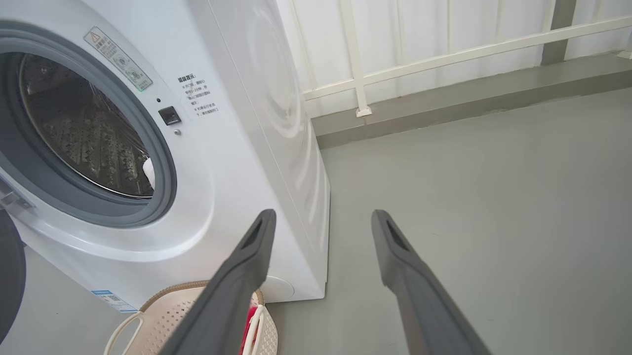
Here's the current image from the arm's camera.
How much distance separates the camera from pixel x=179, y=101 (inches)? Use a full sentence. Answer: Pixel x=179, y=101 has a depth from the camera of 11.4 in.
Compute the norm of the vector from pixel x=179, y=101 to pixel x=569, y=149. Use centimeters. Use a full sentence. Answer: Measured point to point, pixel x=179, y=101 and pixel x=569, y=149 are 98.5 cm apart.
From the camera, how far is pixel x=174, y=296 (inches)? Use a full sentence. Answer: Looking through the camera, pixel x=174, y=296 is about 20.8 in away.
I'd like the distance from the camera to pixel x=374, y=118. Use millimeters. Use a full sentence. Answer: From the viewpoint of this photo, pixel x=374, y=118 is 1067 mm away.
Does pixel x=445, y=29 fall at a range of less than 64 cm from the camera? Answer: No.
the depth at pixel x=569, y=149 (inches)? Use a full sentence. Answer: The distance between the lens and pixel x=569, y=149 is 26.6 in.
